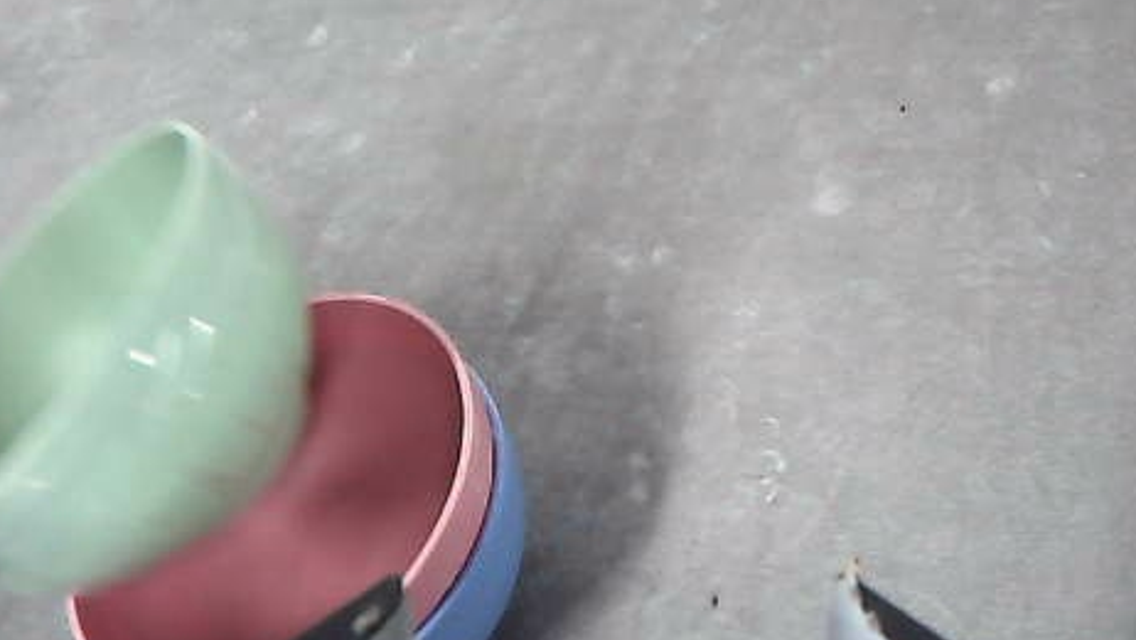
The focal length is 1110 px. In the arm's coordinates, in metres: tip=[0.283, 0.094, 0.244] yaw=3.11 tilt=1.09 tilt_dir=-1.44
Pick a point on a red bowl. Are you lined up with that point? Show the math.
Red bowl: pixel (281, 532)
Going straight down, the gripper lands: below the image
Offset right in the image ≈ -0.192 m
Offset up in the image ≈ 0.162 m
Image right, in the arm's axes = (cos(yaw), sin(yaw)) = (cos(3.11), sin(3.11)) = (-1.000, 0.032)
Image up, in the arm's axes = (-sin(yaw), cos(yaw)) = (-0.032, -1.000)
Move = offset right * image right + offset up * image up = -0.192 * (-1.000, 0.032) + 0.162 * (-0.032, -1.000) = (0.187, -0.168) m
Target = tip + move = (0.283, 0.094) + (0.187, -0.168) = (0.470, -0.074) m
Distance to move = sqrt(0.187^2 + (-0.168)^2) = 0.251 m
Lined up (within 0.02 m)? 0.251 >= 0.02, so no
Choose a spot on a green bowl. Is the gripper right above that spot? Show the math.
Green bowl: pixel (99, 380)
Going straight down, the gripper lands: below the image
Offset right in the image ≈ -0.147 m
Offset up in the image ≈ 0.108 m
Image right, in the arm's axes = (cos(yaw), sin(yaw)) = (cos(3.11), sin(3.11)) = (-1.000, 0.032)
Image up, in the arm's axes = (-sin(yaw), cos(yaw)) = (-0.032, -1.000)
Move = offset right * image right + offset up * image up = -0.147 * (-1.000, 0.032) + 0.108 * (-0.032, -1.000) = (0.144, -0.113) m
Target = tip + move = (0.283, 0.094) + (0.144, -0.113) = (0.427, -0.019) m
Distance to move = sqrt(0.144^2 + (-0.113)^2) = 0.183 m
Lined up (within 0.02 m)? 0.183 >= 0.02, so no
